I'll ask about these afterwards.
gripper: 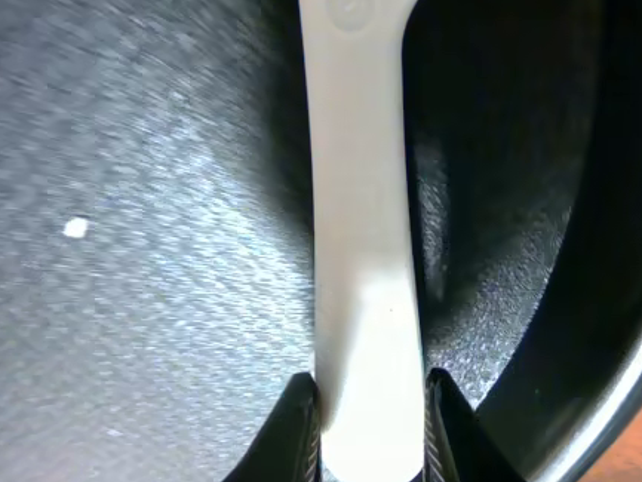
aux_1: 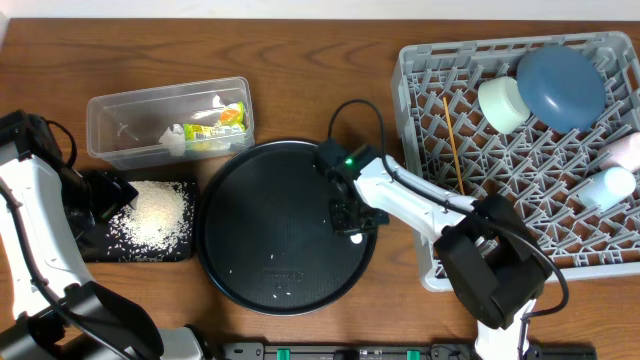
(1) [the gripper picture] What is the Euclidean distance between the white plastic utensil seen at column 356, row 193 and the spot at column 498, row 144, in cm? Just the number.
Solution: 2.5
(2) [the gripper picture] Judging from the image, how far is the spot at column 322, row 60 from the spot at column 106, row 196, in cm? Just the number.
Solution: 4.7
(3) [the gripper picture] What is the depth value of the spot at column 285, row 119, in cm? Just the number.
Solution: 7.8
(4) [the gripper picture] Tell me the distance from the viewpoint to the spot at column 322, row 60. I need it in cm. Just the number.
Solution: 7.3
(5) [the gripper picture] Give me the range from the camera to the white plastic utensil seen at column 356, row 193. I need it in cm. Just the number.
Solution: 8.1
